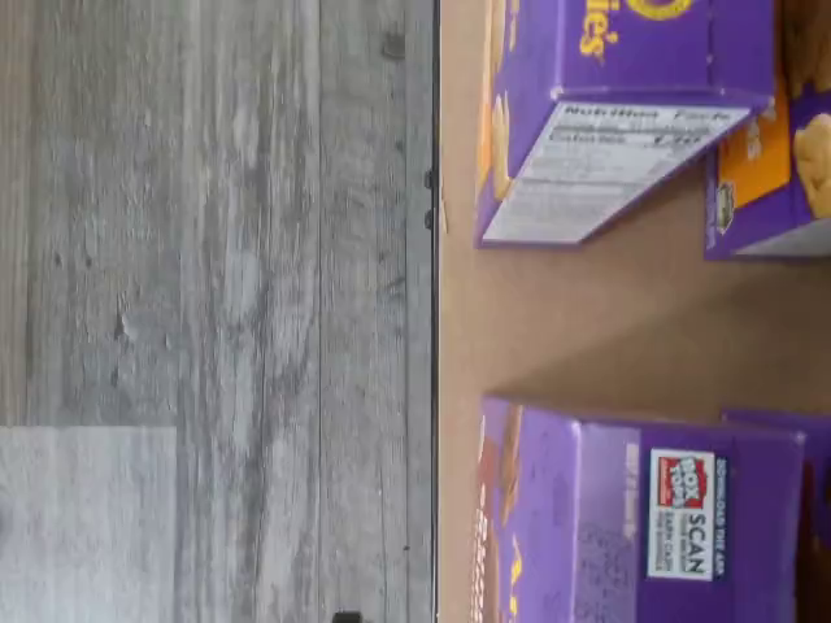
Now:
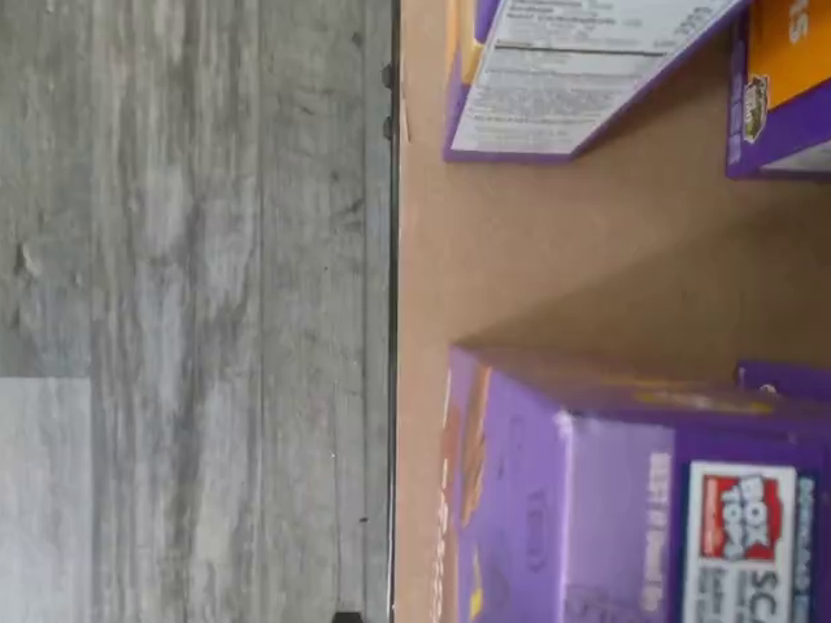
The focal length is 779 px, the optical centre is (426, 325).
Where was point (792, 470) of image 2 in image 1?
[712, 454]
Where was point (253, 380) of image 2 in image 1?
[312, 428]
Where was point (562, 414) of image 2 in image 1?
[574, 422]
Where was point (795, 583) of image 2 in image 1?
[716, 521]
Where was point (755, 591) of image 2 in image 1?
[691, 526]
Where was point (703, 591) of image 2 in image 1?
[660, 526]
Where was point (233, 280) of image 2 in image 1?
[296, 344]
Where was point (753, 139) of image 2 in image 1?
[724, 230]
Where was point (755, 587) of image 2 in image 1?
[691, 524]
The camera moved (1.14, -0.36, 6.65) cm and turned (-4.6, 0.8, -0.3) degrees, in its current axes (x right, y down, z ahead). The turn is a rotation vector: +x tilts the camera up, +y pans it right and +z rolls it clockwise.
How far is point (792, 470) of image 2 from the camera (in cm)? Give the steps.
Match in image 1: (712, 454)
Lens distortion: small
With the camera's turn undone = (712, 454) rotated by (4.6, -0.8, 0.3) degrees = (696, 391)
Disparity in x = 696 - 792 = -96 px
Pixels from centre = 696 - 426 = 270 px
Depth = (focal length * move right - pixels from centre * move ahead) / disparity = (779 * 1.14 - 270 * 6.65) / (-96) = (888.06 - 1795.5) / (-96) = -907.44 / (-96) = 9.5 cm
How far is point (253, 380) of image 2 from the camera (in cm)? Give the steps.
Match in image 1: (312, 428)
Lens distortion: small
With the camera's turn undone = (312, 428) rotated by (4.6, -0.8, 0.3) degrees = (301, 364)
Disparity in x = 301 - 253 = 48 px
Pixels from centre = 301 - 426 = -125 px
Depth = (focal length * move right - pixels from centre * move ahead) / disparity = (779 * 1.14 - (-125) * 6.65) / 48 = (888.06 - (-831.25)) / 48 = 1719.31 / 48 = 35.8 cm
